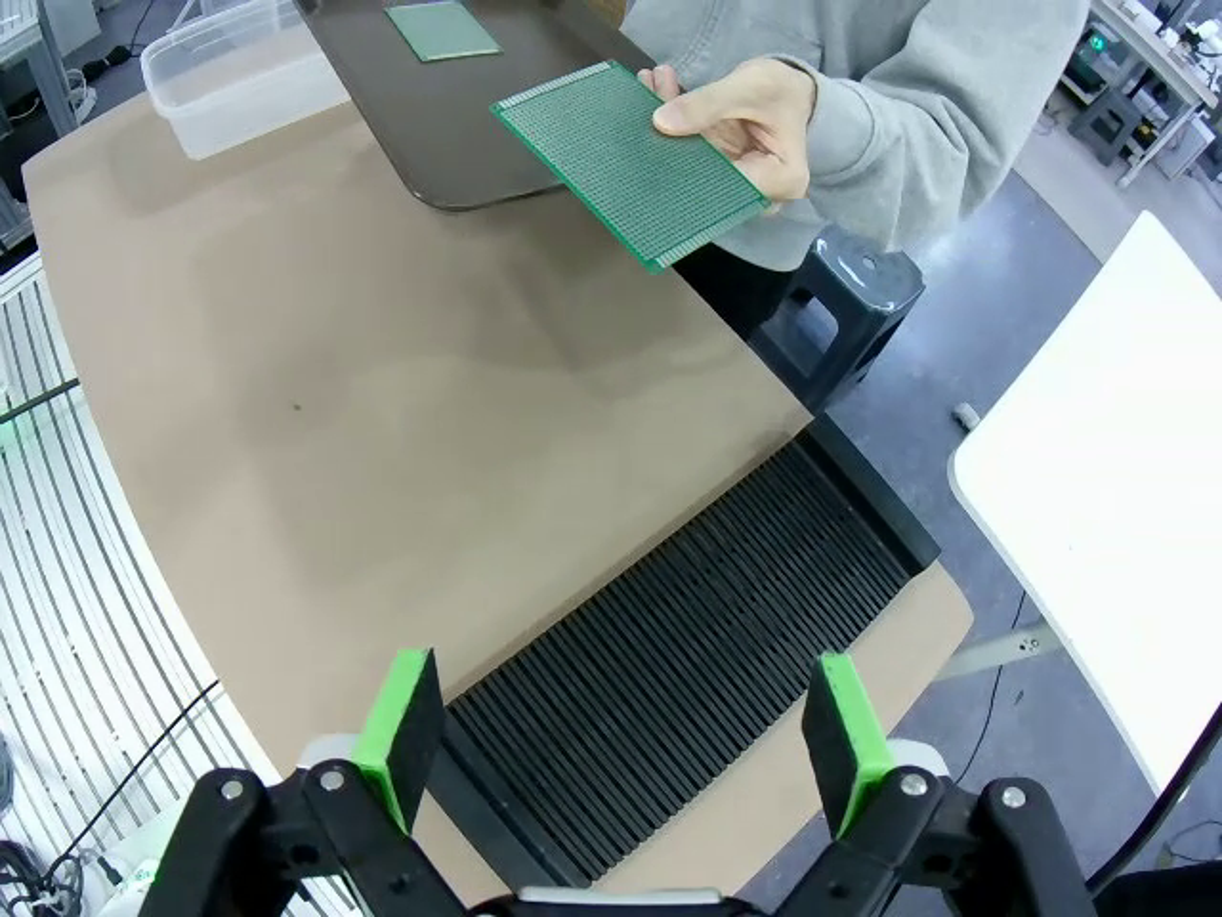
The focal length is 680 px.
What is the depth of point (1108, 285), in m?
0.910
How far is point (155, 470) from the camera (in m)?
0.527
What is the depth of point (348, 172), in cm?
69.3
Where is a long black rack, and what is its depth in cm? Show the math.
Pixel: (697, 640)
Edge pixels: (611, 580), (749, 746)
Apparent size = sqrt((749 - 611)**2 + (746 - 580)**2) = 216 px
Physical size ~ 18.1 cm
Depth = focal length * physical size / apparent size = 680 * 18.1 / 216 = 57.0 cm
